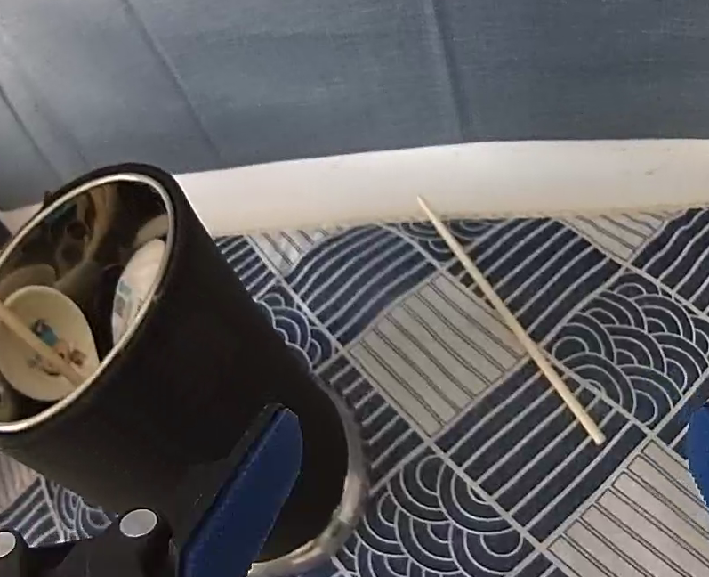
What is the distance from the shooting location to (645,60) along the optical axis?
267mm

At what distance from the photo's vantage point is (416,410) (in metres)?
0.267

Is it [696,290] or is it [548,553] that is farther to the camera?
[696,290]

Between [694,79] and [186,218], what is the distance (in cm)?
29.3

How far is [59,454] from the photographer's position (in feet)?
0.434

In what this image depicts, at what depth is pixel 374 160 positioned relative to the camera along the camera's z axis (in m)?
0.385

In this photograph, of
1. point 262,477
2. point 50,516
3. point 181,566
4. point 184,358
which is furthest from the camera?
point 50,516

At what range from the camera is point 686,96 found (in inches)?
10.93

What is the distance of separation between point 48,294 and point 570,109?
305 millimetres

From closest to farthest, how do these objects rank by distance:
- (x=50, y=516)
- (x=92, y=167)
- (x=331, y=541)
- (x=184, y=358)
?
1. (x=184, y=358)
2. (x=331, y=541)
3. (x=50, y=516)
4. (x=92, y=167)

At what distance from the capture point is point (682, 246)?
26.9cm

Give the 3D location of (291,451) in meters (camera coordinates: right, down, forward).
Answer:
(-0.015, 0.034, 0.114)

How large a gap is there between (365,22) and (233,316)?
210 mm

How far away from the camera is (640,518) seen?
0.200 metres

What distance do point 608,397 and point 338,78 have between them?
0.249m

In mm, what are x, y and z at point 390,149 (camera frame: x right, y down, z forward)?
(24, -98, 378)

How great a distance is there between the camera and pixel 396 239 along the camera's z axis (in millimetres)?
334

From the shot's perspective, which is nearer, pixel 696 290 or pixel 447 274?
pixel 696 290

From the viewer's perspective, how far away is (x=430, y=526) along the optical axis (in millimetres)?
233

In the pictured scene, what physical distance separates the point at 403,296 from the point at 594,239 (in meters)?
0.116

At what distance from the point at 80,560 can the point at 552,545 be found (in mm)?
198

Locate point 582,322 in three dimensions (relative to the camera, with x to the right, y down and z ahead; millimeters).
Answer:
(117, 19, 267)

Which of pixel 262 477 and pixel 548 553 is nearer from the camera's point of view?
pixel 262 477
